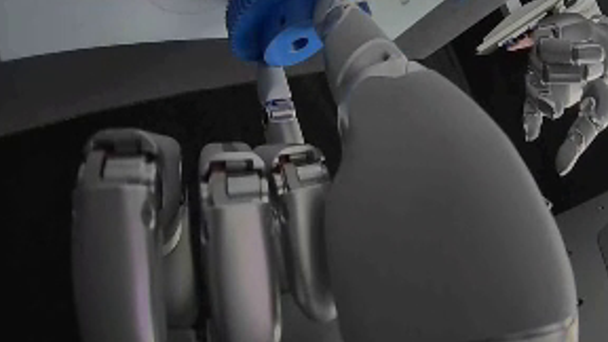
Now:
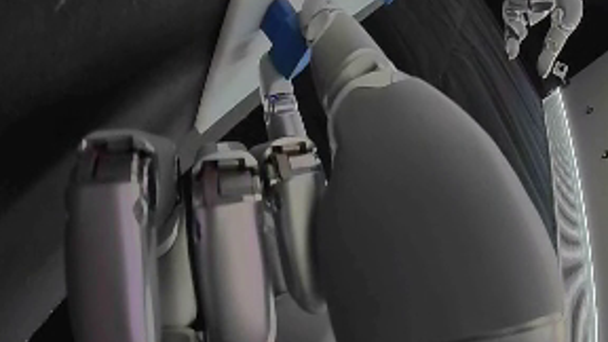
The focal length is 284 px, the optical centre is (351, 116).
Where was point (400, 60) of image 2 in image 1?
hidden
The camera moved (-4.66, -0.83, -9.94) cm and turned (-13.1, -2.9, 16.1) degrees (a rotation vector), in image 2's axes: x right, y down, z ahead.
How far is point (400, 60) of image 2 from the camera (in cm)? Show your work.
In image 1: hidden, so can't triangulate
Depth by eye ≈ 103.6 cm
